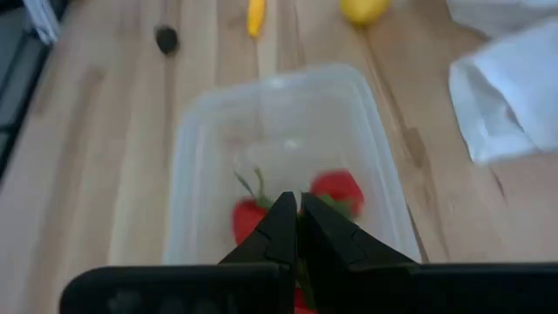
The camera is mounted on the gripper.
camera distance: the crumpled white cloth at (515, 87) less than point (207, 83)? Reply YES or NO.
YES
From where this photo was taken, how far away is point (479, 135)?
179 millimetres
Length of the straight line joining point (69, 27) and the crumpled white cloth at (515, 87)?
490 millimetres
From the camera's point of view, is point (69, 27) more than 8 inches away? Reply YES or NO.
YES
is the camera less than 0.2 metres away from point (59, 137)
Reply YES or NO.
NO
